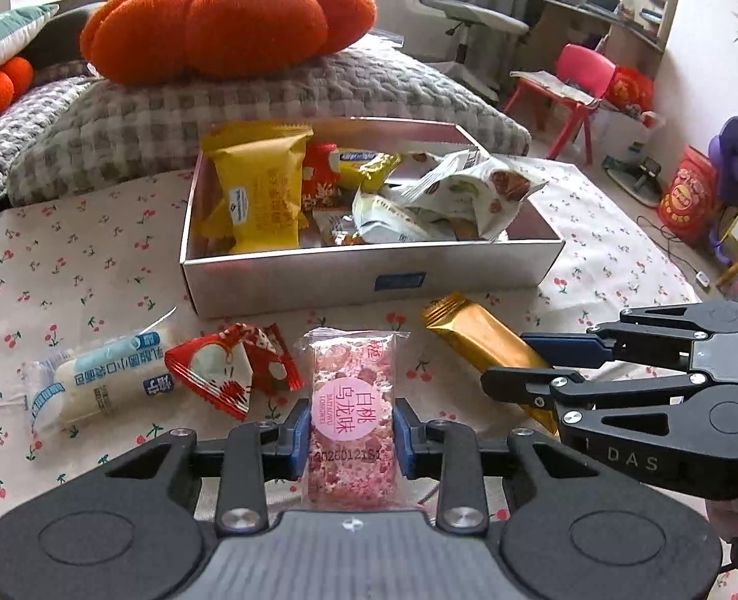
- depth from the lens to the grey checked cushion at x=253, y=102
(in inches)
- about 13.1 inches
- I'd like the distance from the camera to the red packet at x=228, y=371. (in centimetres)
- about 16.5 centimetres
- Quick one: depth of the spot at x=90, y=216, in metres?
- about 0.272 metres
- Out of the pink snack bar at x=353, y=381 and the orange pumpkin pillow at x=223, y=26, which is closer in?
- the pink snack bar
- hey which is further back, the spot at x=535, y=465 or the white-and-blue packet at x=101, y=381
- the white-and-blue packet at x=101, y=381
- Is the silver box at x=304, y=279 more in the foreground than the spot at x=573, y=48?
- yes
